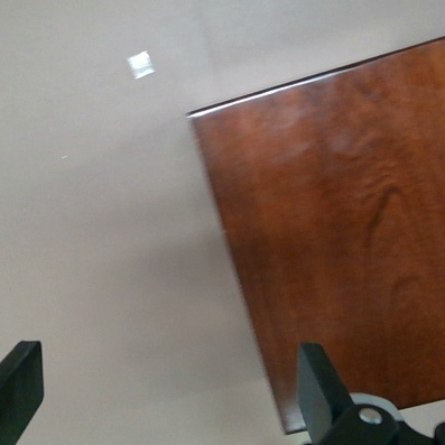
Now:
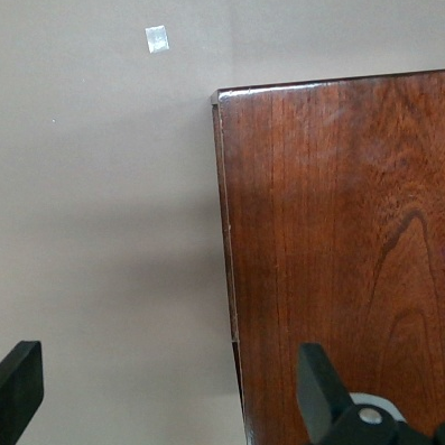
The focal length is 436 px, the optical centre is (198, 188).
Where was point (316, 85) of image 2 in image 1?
[275, 91]
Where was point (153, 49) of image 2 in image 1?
[139, 75]
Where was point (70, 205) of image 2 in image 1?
[93, 229]
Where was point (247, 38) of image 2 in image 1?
[222, 46]
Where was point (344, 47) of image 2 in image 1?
[316, 35]
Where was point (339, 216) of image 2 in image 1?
[320, 205]
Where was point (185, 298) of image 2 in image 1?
[213, 295]
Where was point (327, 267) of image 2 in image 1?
[319, 252]
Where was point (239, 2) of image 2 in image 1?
[208, 15]
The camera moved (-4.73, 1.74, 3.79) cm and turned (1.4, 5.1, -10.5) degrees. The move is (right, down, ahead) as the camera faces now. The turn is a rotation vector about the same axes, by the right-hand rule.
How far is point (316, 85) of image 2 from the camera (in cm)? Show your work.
Same point in image 1: (275, 91)
Lens distortion: small
Corrected for the turn = (275, 91) rotated by (-1.4, -5.1, 10.5) degrees = (250, 115)
Parallax in x = 250 - 316 = -66 px
Pixels from centre = 250 - 198 = 52 px
Depth = (focal length * move right - pixels from centre * move ahead) / parallax = (436 * (-4.73) - 52 * 3.79) / (-66) = (-2062.28 - 197.08) / (-66) = -2259.36 / (-66) = 34.2 cm
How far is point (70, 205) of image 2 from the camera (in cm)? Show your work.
Same point in image 1: (93, 229)
Lens distortion: small
Corrected for the turn = (93, 229) rotated by (-1.4, -5.1, 10.5) degrees = (44, 217)
Parallax in x = 44 - 70 = -26 px
Pixels from centre = 44 - 198 = -154 px
Depth = (focal length * move right - pixels from centre * move ahead) / parallax = (436 * (-4.73) - (-154) * 3.79) / (-26) = (-2062.28 - (-583.66)) / (-26) = -1478.62 / (-26) = 56.9 cm
